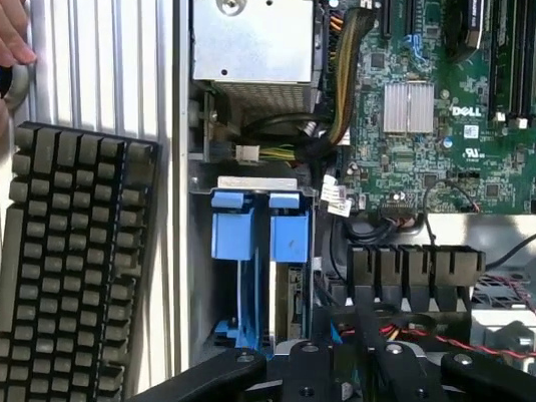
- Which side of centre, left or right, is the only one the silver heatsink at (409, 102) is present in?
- right
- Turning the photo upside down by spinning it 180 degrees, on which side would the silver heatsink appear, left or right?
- left
